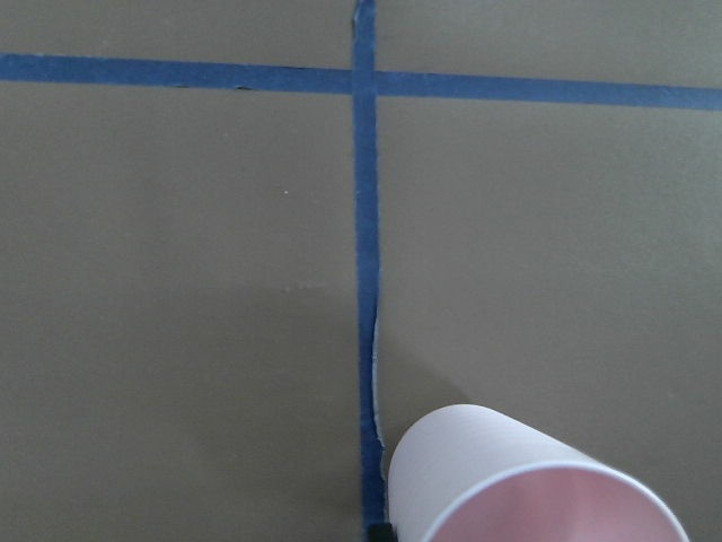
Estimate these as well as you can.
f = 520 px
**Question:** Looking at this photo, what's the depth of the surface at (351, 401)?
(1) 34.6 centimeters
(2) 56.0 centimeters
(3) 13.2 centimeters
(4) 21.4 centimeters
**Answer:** (4)

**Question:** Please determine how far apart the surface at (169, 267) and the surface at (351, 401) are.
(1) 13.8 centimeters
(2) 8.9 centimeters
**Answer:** (2)

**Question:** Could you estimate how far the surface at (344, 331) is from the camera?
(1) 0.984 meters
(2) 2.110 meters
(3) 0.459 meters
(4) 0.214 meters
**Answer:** (4)

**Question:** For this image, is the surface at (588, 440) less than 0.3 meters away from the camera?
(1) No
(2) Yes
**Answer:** (2)

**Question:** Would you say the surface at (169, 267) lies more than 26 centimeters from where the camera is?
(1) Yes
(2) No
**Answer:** (2)

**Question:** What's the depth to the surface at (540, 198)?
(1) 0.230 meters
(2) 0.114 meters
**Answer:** (1)

